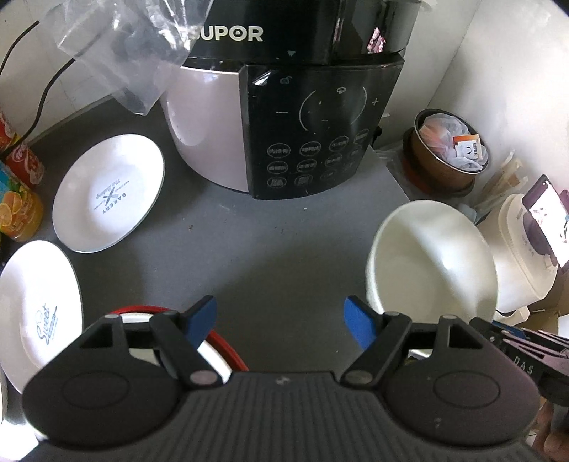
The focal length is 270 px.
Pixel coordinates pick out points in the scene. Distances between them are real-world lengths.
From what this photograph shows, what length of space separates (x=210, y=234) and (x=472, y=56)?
0.860 meters

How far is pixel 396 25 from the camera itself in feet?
0.441

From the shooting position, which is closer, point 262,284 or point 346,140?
point 346,140

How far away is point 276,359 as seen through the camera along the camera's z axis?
24.5cm

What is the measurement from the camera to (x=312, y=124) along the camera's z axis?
0.183 metres

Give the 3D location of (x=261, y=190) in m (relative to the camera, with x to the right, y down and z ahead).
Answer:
(-0.020, -0.047, 0.261)

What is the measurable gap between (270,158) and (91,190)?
0.271 m

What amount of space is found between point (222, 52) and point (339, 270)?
23.8 centimetres

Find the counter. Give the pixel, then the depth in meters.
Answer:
[270,248], 0.290 meters

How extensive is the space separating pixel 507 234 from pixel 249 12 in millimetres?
477

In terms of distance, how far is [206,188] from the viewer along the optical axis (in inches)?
12.38

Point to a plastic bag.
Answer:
[120,46]

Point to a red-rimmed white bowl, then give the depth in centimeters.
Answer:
(217, 351), 16.8 centimeters

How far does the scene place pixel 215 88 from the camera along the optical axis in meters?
0.159

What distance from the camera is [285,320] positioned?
26.1 cm

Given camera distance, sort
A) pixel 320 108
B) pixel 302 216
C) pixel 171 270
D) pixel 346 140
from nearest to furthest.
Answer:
1. pixel 320 108
2. pixel 346 140
3. pixel 171 270
4. pixel 302 216

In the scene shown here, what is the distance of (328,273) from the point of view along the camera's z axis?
0.283 m

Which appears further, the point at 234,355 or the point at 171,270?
the point at 171,270

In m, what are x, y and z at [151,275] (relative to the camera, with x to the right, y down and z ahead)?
(-0.146, 0.042, 0.268)

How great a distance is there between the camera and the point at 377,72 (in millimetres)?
151
